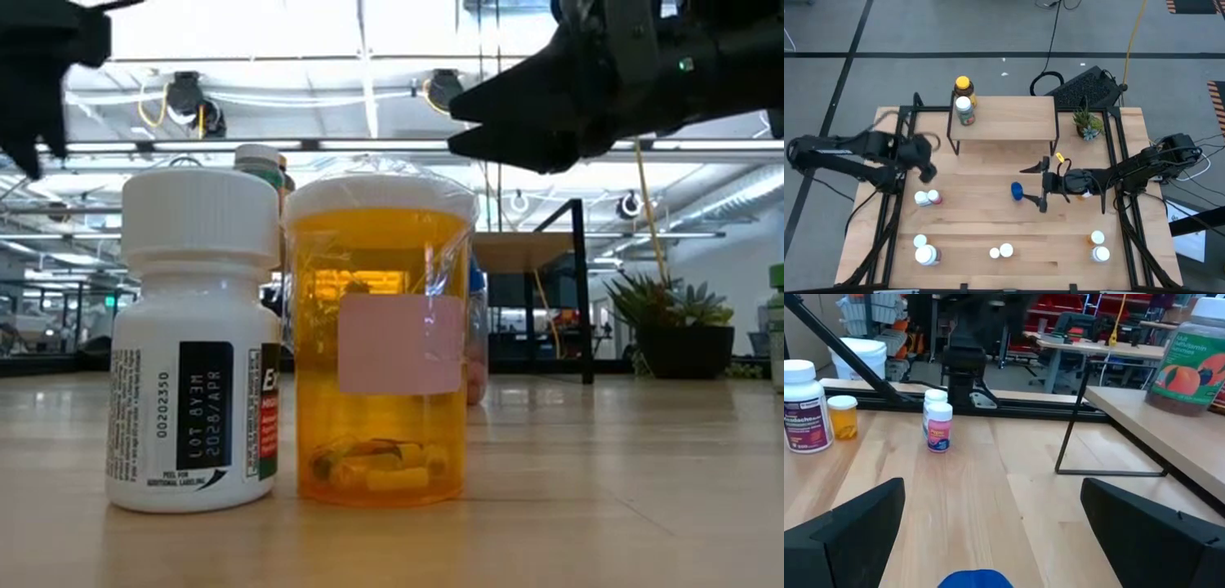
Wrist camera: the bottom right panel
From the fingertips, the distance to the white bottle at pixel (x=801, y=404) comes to 0.359 metres.
